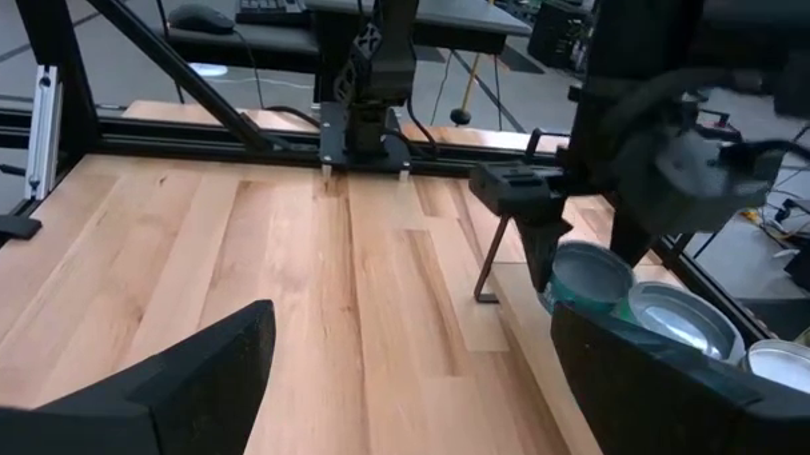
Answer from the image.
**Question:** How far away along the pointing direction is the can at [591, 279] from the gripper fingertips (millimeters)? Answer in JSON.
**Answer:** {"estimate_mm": 198}

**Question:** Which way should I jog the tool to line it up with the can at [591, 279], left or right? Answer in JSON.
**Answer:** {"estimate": "right"}

